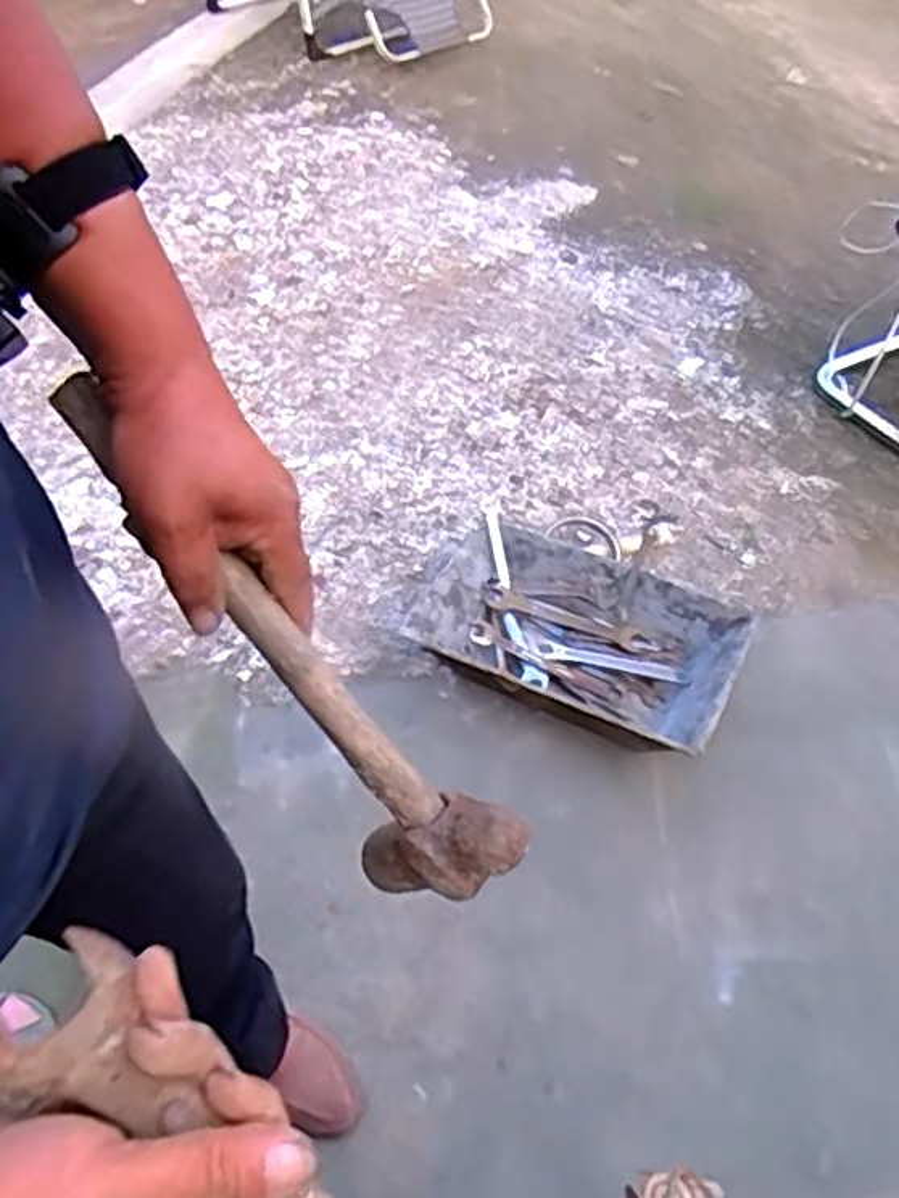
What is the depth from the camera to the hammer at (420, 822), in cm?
45.7
